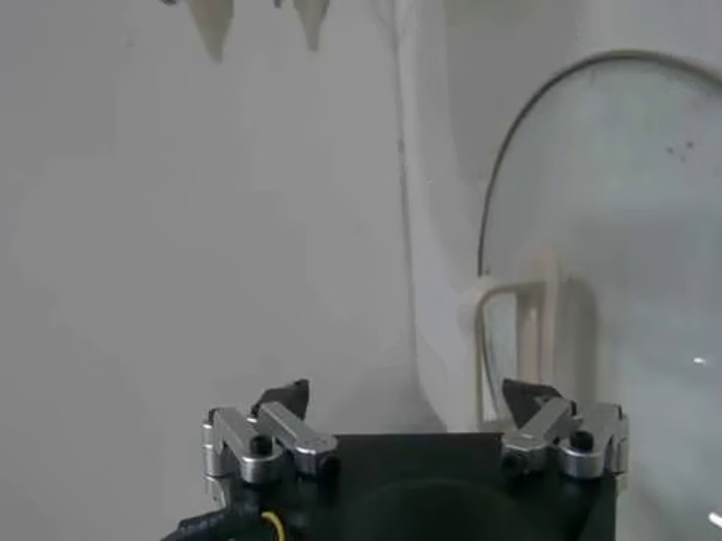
the surface at (x=194, y=300) distance from viewpoint ... 25.0 inches
the surface at (x=265, y=384) z distance from camera ... 26.4 inches
real distance the surface at (x=431, y=87) to the surface at (x=194, y=300) ... 15.5 inches
camera-to-surface at (x=93, y=315) distance ... 24.5 inches
direct distance the surface at (x=93, y=315)–the surface at (x=265, y=384) ... 9.3 inches
the surface at (x=75, y=106) distance from lens ... 22.6 inches
